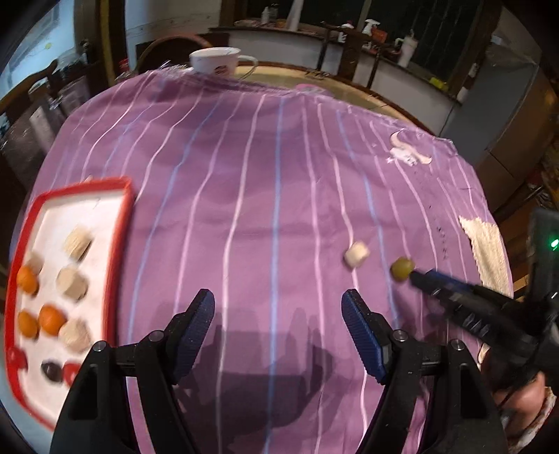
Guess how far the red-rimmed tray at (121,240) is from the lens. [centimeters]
Maybe 17.0 centimeters.

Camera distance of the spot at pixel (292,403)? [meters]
Depth: 0.137 meters.

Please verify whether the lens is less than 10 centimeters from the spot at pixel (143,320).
No

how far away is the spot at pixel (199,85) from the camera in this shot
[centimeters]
33.1 centimeters.

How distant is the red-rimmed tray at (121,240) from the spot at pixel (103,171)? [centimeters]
Roughly 14.4 centimeters.

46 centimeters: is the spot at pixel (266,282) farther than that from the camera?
No

